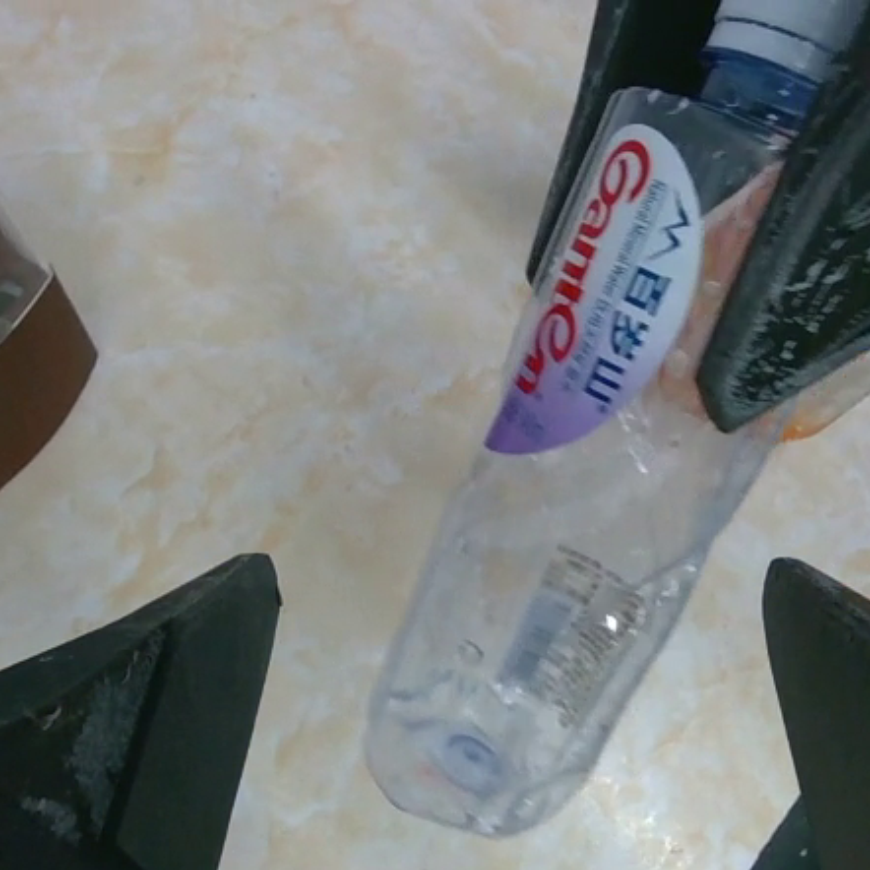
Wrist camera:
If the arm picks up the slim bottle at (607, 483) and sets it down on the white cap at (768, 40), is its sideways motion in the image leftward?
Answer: no
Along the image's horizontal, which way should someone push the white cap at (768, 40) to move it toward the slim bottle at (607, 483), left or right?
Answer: left
